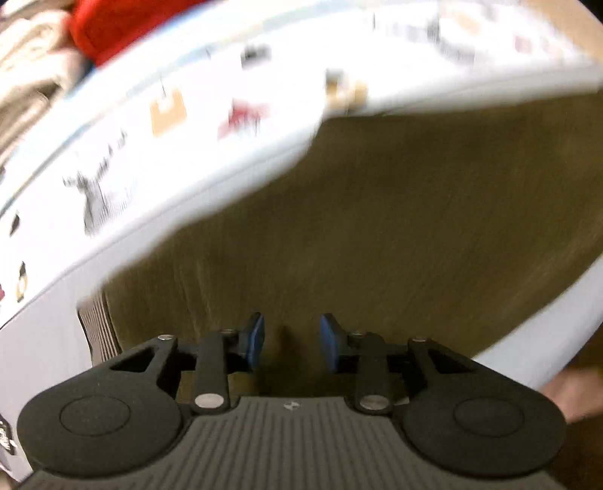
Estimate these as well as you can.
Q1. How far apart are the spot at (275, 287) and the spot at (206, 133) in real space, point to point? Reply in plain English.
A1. They're about 23.3 centimeters apart.

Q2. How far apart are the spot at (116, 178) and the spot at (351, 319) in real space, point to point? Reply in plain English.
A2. They're about 36.0 centimeters apart.

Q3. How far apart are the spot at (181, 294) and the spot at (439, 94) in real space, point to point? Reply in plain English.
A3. They're about 38.3 centimeters apart.

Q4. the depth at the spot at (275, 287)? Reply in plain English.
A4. 21.9 centimeters.

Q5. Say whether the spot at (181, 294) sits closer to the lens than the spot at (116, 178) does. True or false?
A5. true

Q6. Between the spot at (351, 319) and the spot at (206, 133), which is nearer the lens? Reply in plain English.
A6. The spot at (351, 319), by the look of it.

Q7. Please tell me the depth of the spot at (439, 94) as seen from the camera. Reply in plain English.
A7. It's roughly 29.2 centimeters from the lens.

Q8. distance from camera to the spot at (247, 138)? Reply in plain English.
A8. Close to 31.1 centimeters.

